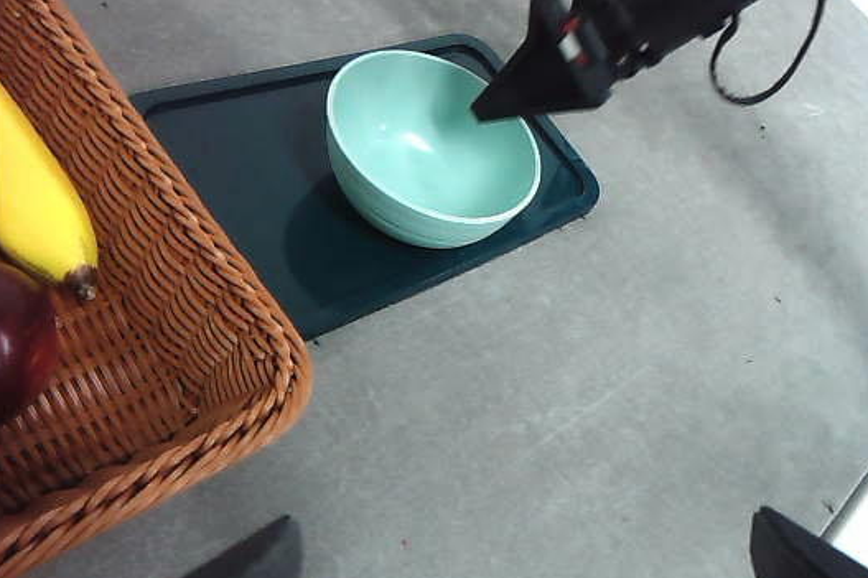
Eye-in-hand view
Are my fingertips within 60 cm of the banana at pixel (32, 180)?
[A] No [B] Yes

[B]

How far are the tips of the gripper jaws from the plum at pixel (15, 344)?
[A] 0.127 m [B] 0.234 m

[B]

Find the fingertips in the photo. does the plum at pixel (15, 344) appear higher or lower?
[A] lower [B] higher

[B]

